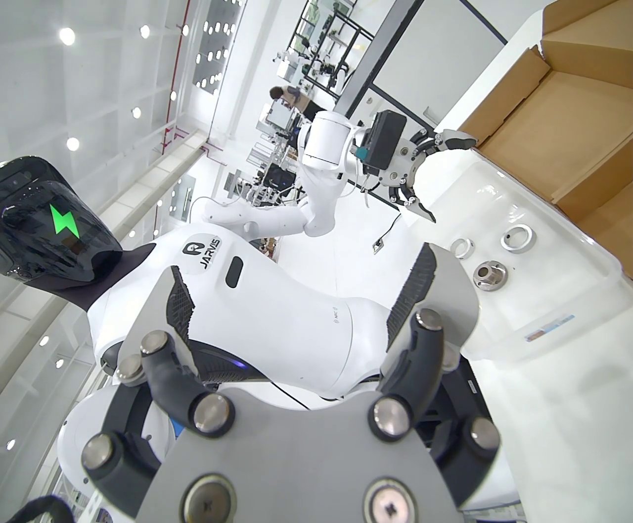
Range to the spot at pixel x=108, y=89 in centimeters? Leave out the unit.
=> 325.3
What's the camera's distance to the spot at pixel x=118, y=305 in centimeters? Leave out the unit.
=> 35.9
Depth-wise, which is further back, the spot at pixel x=76, y=202 or the spot at pixel x=270, y=33?
=> spot at pixel x=270, y=33
